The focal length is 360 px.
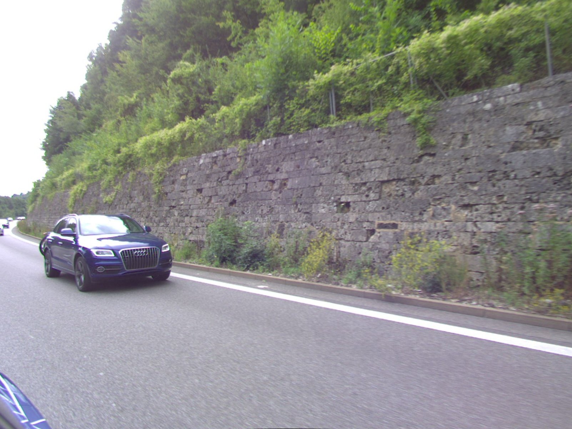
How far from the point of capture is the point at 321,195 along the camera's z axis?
29.6 feet

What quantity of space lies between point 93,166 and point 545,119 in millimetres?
26175

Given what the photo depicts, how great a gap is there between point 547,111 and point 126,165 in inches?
761

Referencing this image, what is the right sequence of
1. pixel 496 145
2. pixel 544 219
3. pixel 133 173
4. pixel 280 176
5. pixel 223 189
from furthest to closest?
1. pixel 133 173
2. pixel 223 189
3. pixel 280 176
4. pixel 496 145
5. pixel 544 219

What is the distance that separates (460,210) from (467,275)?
1227mm

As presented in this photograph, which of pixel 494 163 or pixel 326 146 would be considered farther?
pixel 326 146

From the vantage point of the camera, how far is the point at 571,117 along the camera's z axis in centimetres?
580

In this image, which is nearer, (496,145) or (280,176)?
(496,145)

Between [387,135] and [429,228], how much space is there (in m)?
2.40

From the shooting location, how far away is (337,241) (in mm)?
8244

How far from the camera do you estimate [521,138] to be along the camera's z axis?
246 inches

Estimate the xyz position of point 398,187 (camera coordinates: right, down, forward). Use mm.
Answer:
(2413, -551, 7580)

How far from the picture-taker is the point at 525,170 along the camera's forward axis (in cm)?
606

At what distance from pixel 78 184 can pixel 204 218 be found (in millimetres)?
21236

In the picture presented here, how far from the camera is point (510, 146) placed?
630 cm

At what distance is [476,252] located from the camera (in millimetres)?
5925

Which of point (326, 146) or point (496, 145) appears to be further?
point (326, 146)

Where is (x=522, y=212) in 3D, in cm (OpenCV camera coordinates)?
(400, -3, 596)

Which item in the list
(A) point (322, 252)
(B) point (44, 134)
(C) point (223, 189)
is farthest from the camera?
(B) point (44, 134)

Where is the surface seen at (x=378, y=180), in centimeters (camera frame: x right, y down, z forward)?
(207, -74, 796)

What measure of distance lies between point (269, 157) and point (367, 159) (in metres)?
3.49

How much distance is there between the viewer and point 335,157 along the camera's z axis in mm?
8983

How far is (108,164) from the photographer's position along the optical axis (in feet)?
73.6
